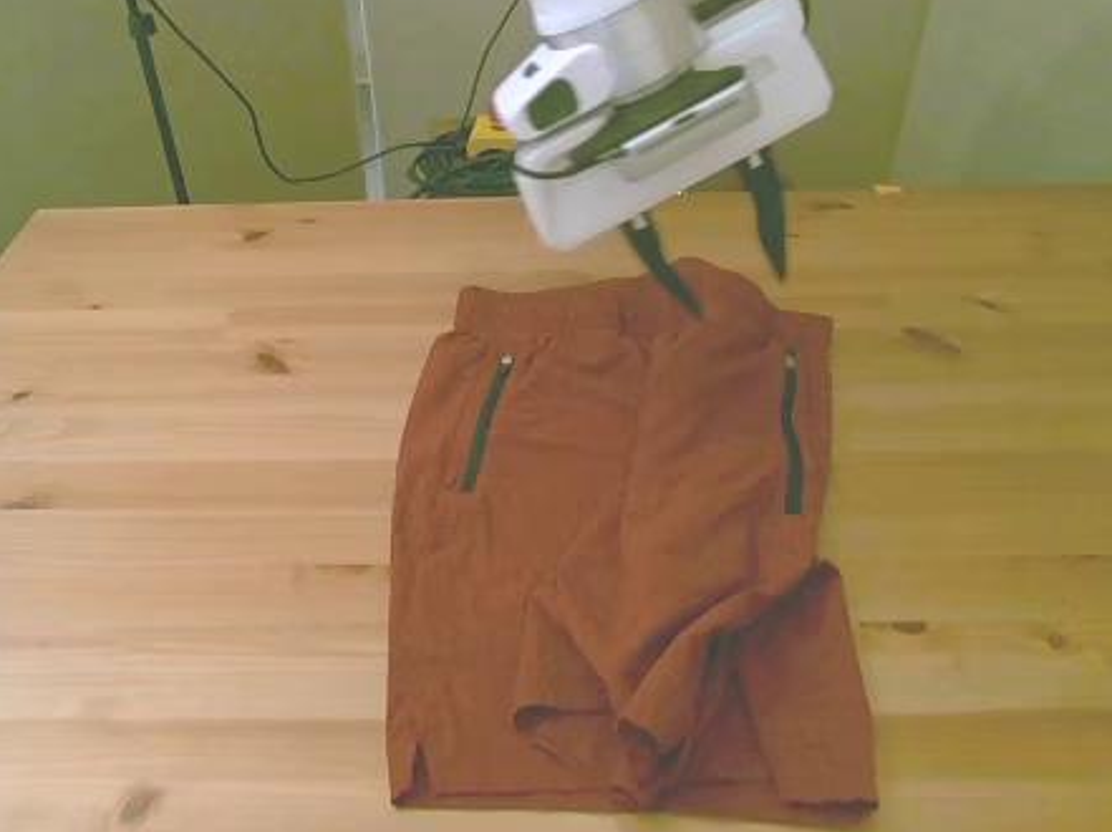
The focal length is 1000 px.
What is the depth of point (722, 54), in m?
0.59
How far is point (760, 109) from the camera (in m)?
0.61
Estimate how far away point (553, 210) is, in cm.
61.3
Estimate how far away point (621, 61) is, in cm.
56.3
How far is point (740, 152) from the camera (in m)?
0.62
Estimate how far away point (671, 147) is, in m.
0.61
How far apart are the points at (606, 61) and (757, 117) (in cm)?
11.2
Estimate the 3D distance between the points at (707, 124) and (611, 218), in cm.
8.1
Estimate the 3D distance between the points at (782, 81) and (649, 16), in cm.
10.7
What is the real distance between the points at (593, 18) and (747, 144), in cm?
13.5
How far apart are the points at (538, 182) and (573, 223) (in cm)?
3.8
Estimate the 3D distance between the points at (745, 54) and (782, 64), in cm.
2.6
